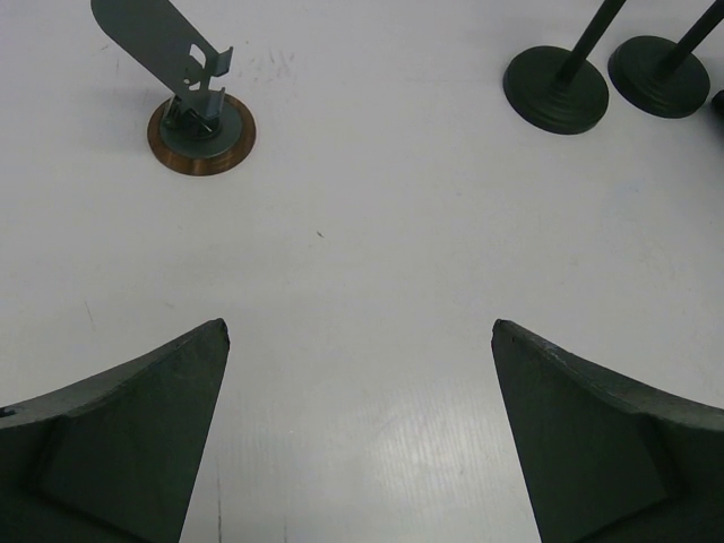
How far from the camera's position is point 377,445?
31.6 centimetres

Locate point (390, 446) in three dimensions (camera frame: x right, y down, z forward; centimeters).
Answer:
(1.8, 12.0, 31.6)

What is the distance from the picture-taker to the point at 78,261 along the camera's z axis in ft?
1.118

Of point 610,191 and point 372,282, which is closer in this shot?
point 372,282

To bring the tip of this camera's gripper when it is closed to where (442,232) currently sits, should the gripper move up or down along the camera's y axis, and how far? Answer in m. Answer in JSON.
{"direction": "up", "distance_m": 0.058}

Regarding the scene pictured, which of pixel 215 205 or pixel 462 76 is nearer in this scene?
pixel 215 205

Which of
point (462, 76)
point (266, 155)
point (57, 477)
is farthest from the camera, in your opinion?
point (462, 76)

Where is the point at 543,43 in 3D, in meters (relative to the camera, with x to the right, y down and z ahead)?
(0.205, -0.270, 0.504)

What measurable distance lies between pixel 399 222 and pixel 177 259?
0.187 m

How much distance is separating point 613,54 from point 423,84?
0.231 m

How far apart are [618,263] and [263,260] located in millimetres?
315

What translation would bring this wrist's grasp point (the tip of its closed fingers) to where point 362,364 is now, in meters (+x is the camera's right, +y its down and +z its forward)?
(0.000, 0.048, 0.187)

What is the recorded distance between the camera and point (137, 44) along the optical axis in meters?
0.289

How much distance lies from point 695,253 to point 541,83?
225 millimetres

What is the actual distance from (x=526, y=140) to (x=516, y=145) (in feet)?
0.046

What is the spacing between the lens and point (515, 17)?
0.516 m

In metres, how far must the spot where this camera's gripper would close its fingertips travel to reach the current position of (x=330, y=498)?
0.200

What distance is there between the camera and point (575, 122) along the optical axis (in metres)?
0.446

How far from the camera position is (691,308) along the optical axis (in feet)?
1.283

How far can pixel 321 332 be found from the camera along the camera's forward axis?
34.3cm

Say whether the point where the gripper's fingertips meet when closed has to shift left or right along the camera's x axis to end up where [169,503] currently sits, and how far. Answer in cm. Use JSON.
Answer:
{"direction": "left", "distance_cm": 4.5}

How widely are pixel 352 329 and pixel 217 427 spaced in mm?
119

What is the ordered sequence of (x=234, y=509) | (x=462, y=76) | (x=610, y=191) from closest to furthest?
(x=234, y=509) → (x=610, y=191) → (x=462, y=76)

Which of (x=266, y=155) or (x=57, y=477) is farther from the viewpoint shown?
(x=266, y=155)

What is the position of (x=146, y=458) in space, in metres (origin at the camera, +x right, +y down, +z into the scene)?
(-0.047, 0.039, 0.095)

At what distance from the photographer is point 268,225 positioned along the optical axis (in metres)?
0.373

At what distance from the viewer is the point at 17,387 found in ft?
0.990
